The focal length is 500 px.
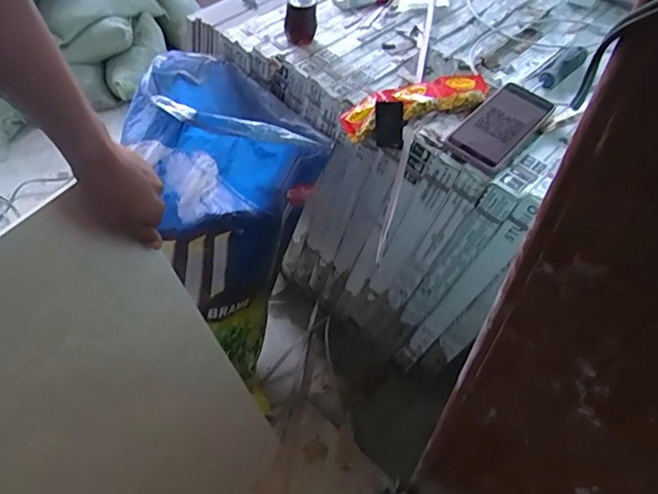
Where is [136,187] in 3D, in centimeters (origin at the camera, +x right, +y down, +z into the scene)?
(-19.3, -5.9, 49.9)

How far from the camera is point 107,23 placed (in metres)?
1.594

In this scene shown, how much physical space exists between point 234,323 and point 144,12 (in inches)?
52.02

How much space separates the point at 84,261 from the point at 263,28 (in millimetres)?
536

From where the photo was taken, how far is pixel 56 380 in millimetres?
500

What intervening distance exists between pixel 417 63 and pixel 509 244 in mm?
313

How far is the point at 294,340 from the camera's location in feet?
3.732

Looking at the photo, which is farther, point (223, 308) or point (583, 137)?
point (223, 308)

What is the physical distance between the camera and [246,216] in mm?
808

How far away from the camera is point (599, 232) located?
33.4 centimetres

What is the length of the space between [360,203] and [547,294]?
0.456m

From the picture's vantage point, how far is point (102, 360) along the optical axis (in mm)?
544

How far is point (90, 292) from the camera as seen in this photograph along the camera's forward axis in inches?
20.74

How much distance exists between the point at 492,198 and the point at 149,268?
0.423m

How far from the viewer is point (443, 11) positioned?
0.881 metres

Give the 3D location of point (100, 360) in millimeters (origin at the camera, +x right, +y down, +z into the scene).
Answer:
(-250, 124, 542)

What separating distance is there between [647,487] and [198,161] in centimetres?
65.0

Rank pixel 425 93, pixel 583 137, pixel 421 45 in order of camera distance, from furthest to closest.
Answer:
pixel 421 45 → pixel 425 93 → pixel 583 137

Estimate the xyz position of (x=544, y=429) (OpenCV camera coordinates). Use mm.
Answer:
(209, 177, 489)

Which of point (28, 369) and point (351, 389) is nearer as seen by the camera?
point (28, 369)

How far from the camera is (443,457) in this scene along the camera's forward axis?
29.11 inches

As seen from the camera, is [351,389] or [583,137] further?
[351,389]

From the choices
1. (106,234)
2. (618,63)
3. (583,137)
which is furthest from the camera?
(106,234)
